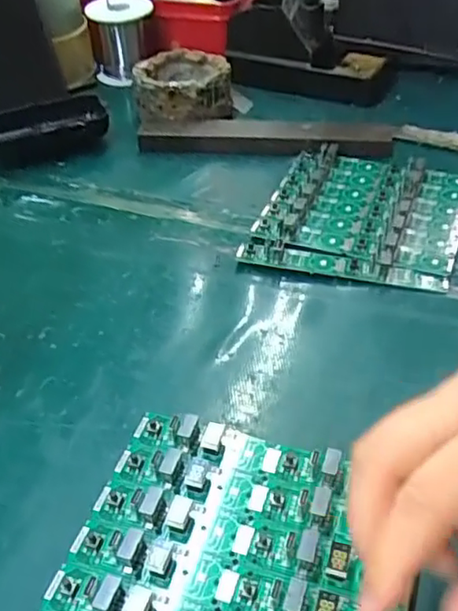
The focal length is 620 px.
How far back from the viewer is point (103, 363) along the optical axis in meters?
0.357

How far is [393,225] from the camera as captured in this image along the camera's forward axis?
0.427 metres

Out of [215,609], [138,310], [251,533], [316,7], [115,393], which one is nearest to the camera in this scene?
[215,609]

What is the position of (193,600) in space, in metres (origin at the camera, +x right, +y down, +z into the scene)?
(-0.014, 0.117, 0.233)

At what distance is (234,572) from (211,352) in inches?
5.74

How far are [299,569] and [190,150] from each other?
383 mm

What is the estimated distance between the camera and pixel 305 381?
1.126 ft

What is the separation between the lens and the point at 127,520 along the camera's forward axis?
26.2 cm

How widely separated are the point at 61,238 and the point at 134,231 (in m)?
0.053

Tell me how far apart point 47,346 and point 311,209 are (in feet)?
0.700

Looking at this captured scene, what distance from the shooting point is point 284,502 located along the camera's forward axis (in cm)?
26.5

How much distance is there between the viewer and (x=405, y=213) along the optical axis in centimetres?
44.0

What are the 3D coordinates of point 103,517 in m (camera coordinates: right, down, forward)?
(-0.056, 0.094, 0.263)

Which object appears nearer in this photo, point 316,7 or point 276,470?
point 276,470

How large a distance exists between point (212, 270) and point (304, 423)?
13.9 centimetres

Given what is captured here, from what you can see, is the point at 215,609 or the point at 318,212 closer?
the point at 215,609

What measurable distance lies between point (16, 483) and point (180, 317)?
142mm

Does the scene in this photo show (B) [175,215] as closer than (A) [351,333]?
No

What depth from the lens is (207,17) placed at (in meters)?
0.633

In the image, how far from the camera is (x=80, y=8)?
62.4cm

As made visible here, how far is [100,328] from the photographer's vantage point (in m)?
0.380

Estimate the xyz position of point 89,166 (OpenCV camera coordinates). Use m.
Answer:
(-0.116, -0.113, 0.529)

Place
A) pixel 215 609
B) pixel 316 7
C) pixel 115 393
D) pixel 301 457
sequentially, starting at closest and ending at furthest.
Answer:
pixel 215 609, pixel 301 457, pixel 115 393, pixel 316 7
